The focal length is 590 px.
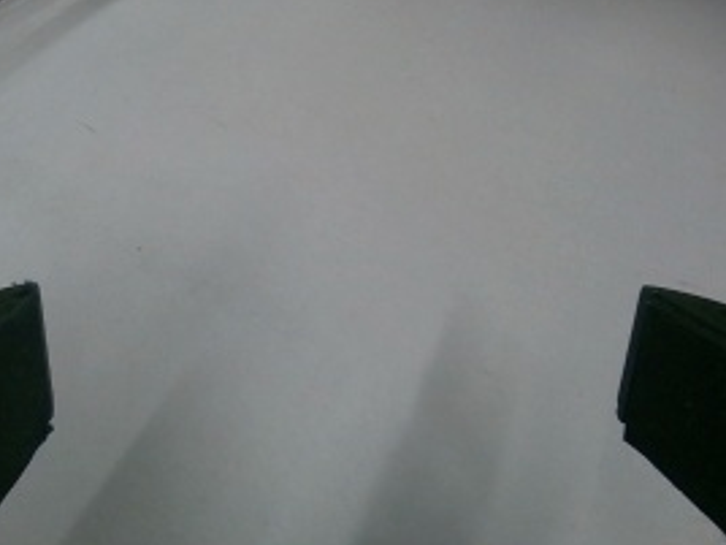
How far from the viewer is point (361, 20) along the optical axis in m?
0.224

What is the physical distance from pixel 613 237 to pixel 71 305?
15.4cm

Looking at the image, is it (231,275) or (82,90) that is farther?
(82,90)

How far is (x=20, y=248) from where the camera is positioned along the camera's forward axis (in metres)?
0.133

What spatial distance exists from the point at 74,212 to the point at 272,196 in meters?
0.053

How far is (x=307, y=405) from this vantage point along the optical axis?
0.130 metres

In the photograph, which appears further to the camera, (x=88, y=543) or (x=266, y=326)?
(x=266, y=326)

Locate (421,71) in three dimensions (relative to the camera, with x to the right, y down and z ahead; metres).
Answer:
(0.020, -0.072, 0.214)

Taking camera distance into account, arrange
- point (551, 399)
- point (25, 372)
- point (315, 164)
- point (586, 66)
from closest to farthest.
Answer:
point (25, 372) < point (551, 399) < point (315, 164) < point (586, 66)

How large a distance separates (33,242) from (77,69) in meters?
0.069

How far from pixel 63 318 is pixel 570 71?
0.203 meters

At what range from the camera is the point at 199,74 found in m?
0.185

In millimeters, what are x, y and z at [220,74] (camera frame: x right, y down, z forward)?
(-47, -65, 187)

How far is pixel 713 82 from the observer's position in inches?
10.06

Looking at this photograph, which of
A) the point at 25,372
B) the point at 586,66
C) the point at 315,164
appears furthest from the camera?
the point at 586,66

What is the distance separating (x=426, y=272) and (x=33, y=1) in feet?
0.528

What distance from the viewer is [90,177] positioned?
0.151 m

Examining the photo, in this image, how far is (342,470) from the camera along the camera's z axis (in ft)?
0.407

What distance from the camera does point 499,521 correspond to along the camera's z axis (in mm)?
127

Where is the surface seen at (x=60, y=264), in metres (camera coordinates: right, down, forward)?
(-0.073, -0.002, 0.134)

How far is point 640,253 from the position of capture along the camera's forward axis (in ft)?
0.610

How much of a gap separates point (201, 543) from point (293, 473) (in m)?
0.023
